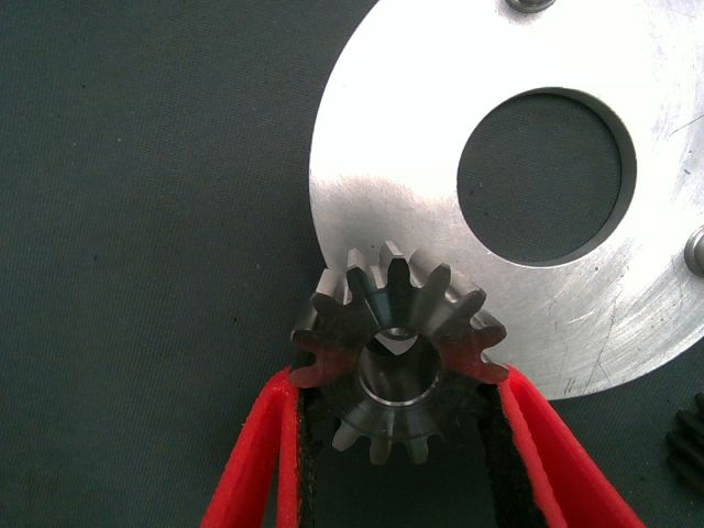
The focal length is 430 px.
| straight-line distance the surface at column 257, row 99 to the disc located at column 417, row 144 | 0.052 m. |
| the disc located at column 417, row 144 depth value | 0.126 m. |
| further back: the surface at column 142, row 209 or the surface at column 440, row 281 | The surface at column 142, row 209. |
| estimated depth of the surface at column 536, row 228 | 0.133 m. |
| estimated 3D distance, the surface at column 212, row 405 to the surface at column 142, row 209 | 0.072 m. |
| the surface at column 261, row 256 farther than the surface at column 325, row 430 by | 0.046 m. |
